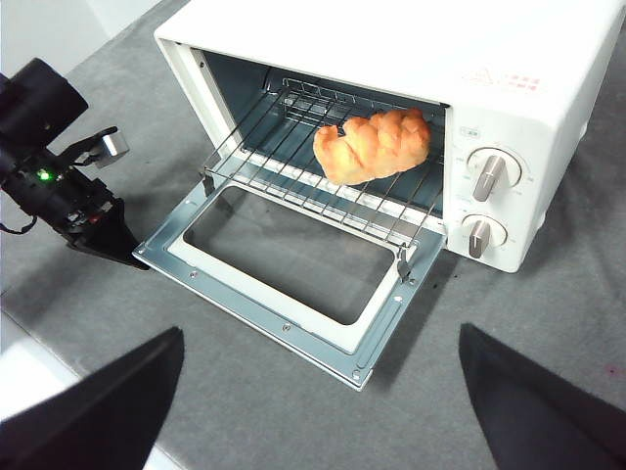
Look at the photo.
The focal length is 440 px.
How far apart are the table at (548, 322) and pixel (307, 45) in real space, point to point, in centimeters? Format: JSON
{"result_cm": 31.4}
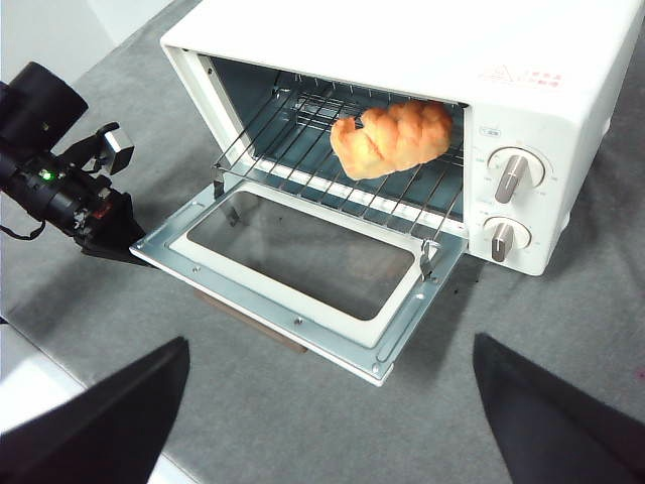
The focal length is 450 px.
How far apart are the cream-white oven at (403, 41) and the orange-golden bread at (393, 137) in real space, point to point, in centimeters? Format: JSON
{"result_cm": 7.9}
